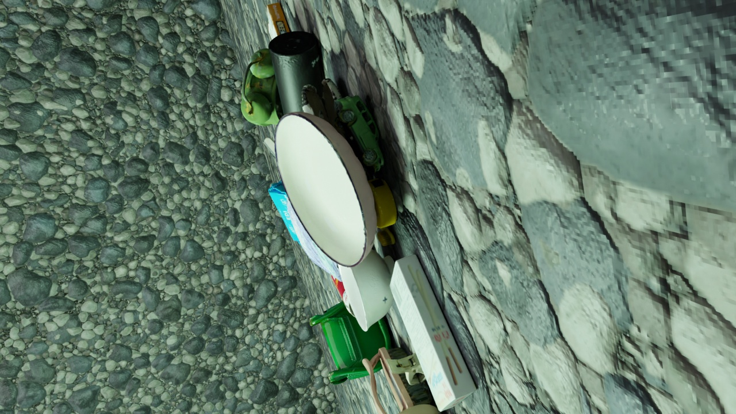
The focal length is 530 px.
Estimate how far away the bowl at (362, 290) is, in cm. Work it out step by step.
Edges: (367, 255), (366, 331)
Physical size ≈ 10.1 cm
Size in pixels = √((367 − 366)² + (331 − 255)²) = 76 px
Distance from the camera = focal length × physical size / size in pixels = 530 × 10.1 / 76 = 70.4 cm
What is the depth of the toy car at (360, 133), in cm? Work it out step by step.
Edges: (340, 97), (379, 170)
Physical size ≈ 9.1 cm
Size in pixels = √((379 − 340)² + (170 − 97)²) = 83 px
Distance from the camera = focal length × physical size / size in pixels = 530 × 9.1 / 83 = 58.1 cm
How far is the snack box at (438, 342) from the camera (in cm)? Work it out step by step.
Edges: (397, 259), (458, 402)
Physical size ≈ 17.1 cm
Size in pixels = √((458 − 397)² + (402 − 259)²) = 155 px
Distance from the camera = focal length × physical size / size in pixels = 530 × 17.1 / 155 = 58.5 cm
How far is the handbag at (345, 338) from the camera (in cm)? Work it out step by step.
Edges: (340, 302), (366, 376)
Physical size ≈ 13.1 cm
Size in pixels = √((366 − 340)² + (376 − 302)²) = 78 px
Distance from the camera = focal length × physical size / size in pixels = 530 × 13.1 / 78 = 89.0 cm
